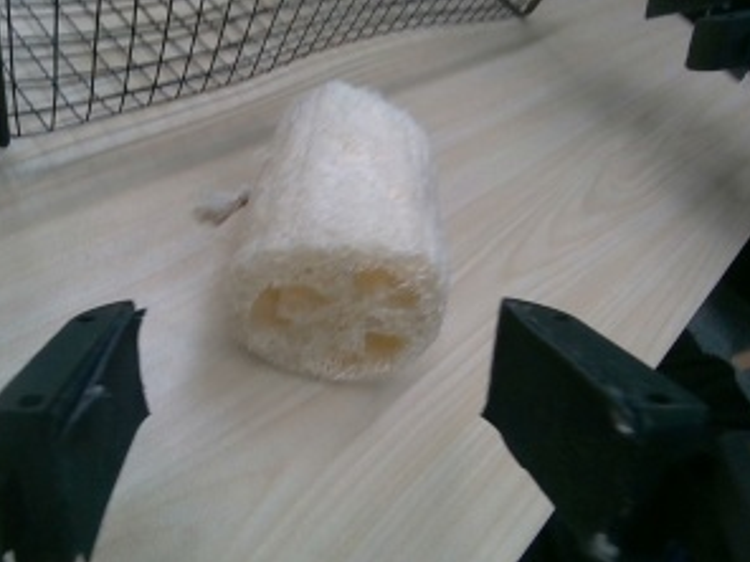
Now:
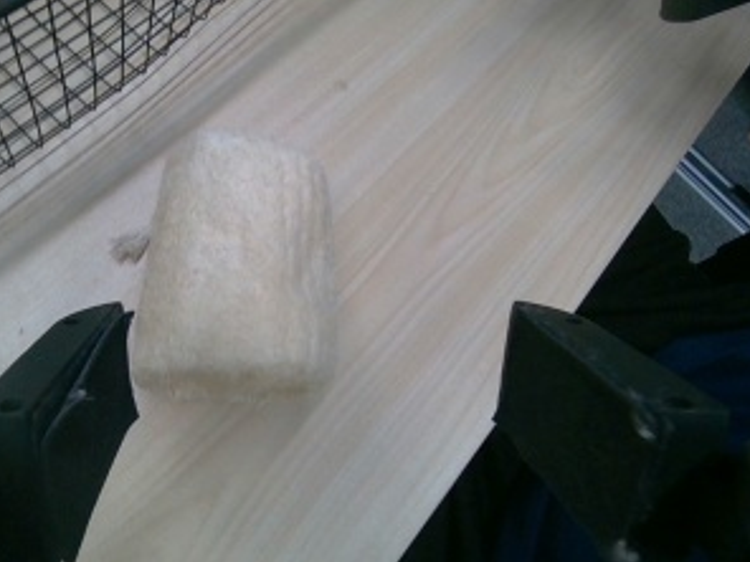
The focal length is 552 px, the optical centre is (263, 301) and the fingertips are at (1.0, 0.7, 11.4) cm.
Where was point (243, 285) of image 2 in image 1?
[371, 189]
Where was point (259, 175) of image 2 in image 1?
[387, 119]
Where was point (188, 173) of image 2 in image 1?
[318, 106]
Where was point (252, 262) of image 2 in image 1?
[384, 176]
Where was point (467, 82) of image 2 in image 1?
[530, 160]
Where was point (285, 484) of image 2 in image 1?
[353, 483]
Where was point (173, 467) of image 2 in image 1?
[228, 432]
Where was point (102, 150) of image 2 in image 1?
[198, 130]
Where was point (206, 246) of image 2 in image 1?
[335, 158]
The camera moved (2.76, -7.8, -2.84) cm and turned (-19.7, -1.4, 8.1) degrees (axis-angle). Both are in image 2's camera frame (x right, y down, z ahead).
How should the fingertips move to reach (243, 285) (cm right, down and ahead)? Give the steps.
Match in image 1: (371, 189)
Lens distortion: small
With the camera's turn undone = (371, 189) rotated by (19.7, 1.4, -8.1) degrees = (368, -52)
Shift in y = -52 - 285 = -337 px
Pixels from centre = -52 - 301 = -353 px
Depth = (focal length * move down - pixels from centre * move ahead) / shift = (552 * (-7.8) - (-353) * (-2.84)) / (-337) = (-4305.6 - 1002.52) / (-337) = -5308.12 / (-337) = 15.8 cm
Right of the camera = (x - centre x) * depth / focal length = (243 - 263) * 15.8 / 552 = -0.6 cm
Down from the camera = (y - centre y) * depth / focal length = (285 - 301) * 15.8 / 552 = -0.5 cm
Offset = (right, down, depth) - fingertips = (-0.6, -0.5, 15.8) - (1.0, 0.7, 11.4) = (-1.6, -1.2, 4.4) cm
Between the fingers? no
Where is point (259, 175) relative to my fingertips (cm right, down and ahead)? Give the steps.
Match in image 1: (387, 119)
Lens distortion: small
With the camera's turn undone = (387, 119) rotated by (19.7, 1.4, -8.1) degrees = (381, -153)
Shift in y = -153 - 175 = -328 px
Pixels from centre = -153 - 301 = -454 px
Depth = (focal length * move down - pixels from centre * move ahead) / shift = (552 * (-7.8) - (-454) * (-2.84)) / (-328) = (-4305.6 - 1289.36) / (-328) = -5594.96 / (-328) = 17.1 cm
Right of the camera = (x - centre x) * depth / focal length = (259 - 263) * 17.1 / 552 = -0.1 cm
Down from the camera = (y - centre y) * depth / focal length = (175 - 301) * 17.1 / 552 = -3.9 cm
Offset = (right, down, depth) - fingertips = (-0.1, -3.9, 17.1) - (1.0, 0.7, 11.4) = (-1.1, -4.6, 5.7) cm
Between the fingers? no
